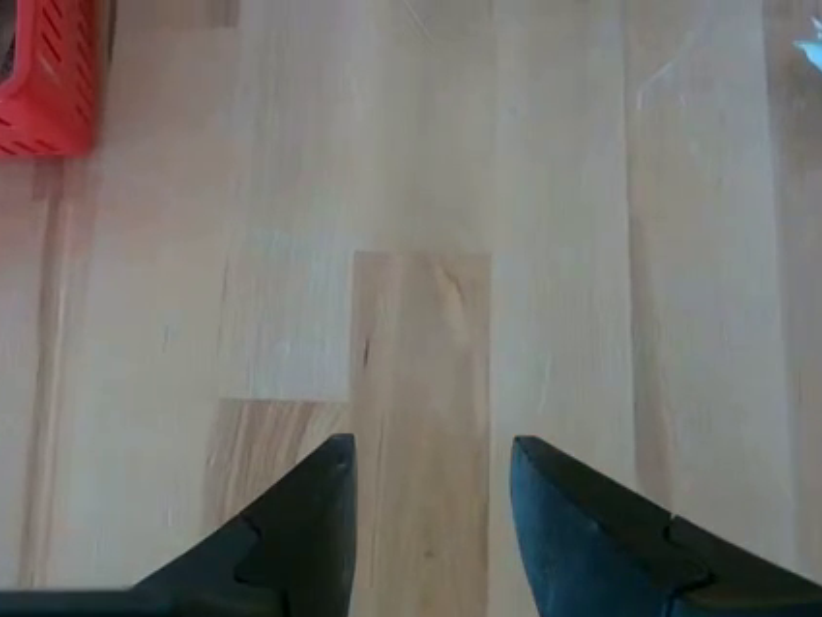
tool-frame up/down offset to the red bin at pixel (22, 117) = Up by 0.06 metres
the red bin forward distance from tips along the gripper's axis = 0.08 metres
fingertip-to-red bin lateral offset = Left by 0.11 metres
